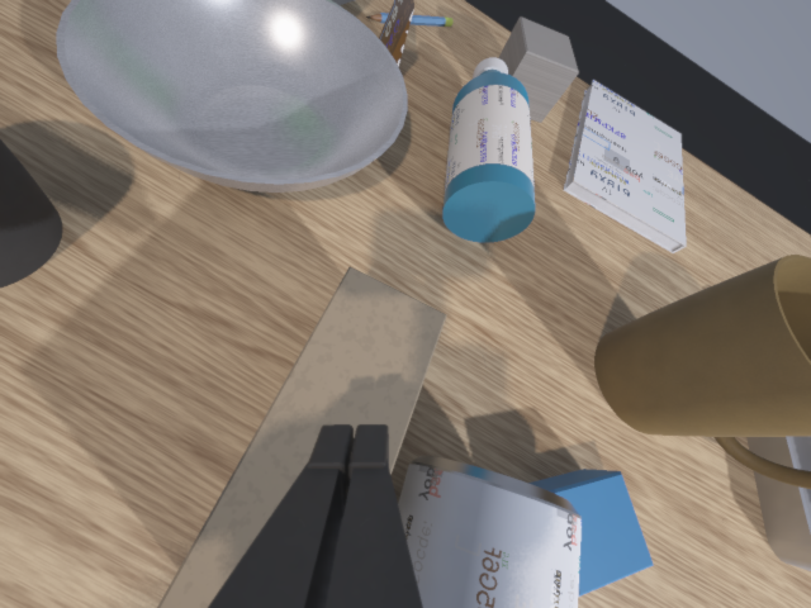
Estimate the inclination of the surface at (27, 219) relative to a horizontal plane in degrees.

86 deg

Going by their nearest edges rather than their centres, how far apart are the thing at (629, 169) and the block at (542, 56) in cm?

4.0 centimetres

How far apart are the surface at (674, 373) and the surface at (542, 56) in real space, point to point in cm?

27.2 centimetres

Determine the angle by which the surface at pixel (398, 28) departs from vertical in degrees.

11 deg

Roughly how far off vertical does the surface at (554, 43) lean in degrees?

90 deg

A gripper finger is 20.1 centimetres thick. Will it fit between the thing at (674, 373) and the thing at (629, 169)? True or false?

false

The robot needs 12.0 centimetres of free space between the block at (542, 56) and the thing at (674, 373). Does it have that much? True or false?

true

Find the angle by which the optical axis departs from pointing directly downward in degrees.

29 deg

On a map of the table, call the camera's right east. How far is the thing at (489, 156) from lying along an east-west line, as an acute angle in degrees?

83 deg

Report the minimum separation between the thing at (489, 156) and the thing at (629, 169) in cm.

6.5 centimetres

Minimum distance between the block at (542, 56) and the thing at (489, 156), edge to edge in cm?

1.2 centimetres

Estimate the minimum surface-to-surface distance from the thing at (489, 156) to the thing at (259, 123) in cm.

4.1 centimetres

